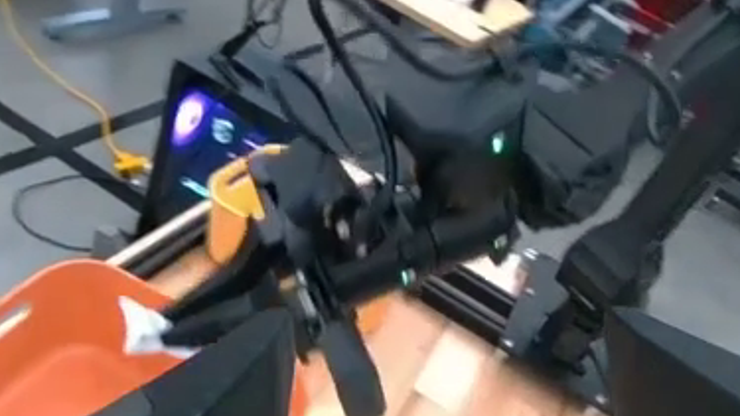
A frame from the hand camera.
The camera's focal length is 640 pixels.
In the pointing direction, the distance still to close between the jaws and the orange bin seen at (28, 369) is 28.7 cm.
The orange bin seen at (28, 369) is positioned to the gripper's left.
